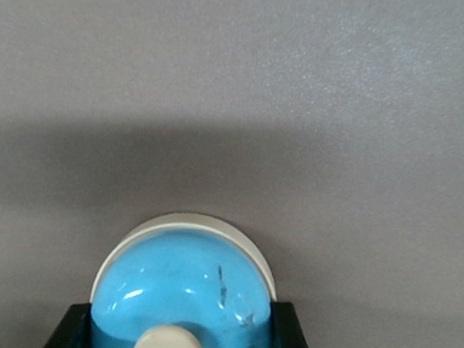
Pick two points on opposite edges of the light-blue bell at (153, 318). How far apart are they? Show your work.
True size ≈ 5.3 cm
Opposite edges: (92, 318), (268, 318)
Size in the image = 268 - 92 = 176 px
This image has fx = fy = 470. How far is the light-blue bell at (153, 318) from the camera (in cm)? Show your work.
Depth = focal length × true size / size in the image = 470 × 5.3 / 176 = 14.2 cm
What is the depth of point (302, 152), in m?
0.162
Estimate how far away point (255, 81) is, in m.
0.160
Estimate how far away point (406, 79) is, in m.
0.156
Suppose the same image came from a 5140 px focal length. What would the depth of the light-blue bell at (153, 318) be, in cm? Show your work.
Depth = focal length × true size / size in the image = 5140 × 5.3 / 176 = 154.8 cm
